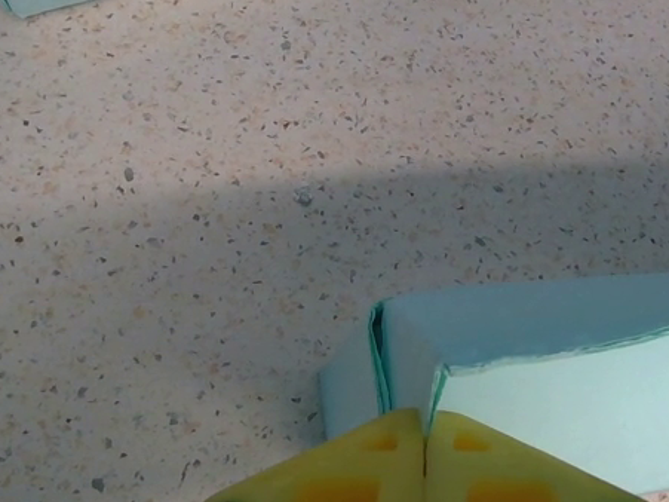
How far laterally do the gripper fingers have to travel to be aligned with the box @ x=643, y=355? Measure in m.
0.041 m to the right

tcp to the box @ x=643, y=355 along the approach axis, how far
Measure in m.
0.019 m

